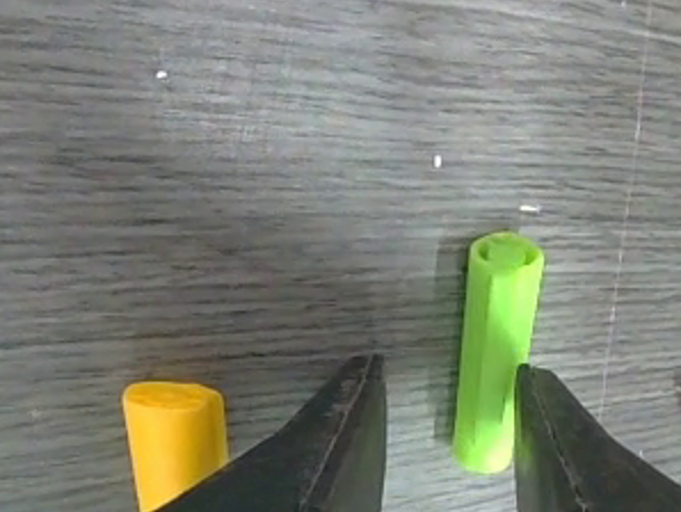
the spot at column 499, row 286 camera depth (mm): 144
the spot at column 113, row 490 → the spot at column 206, row 145 length (mm): 54
depth of the spot at column 275, row 149 (mm): 132
distance from camera to the spot at column 636, row 362 (mm): 180
the spot at column 5, row 74 observed depth (mm): 115
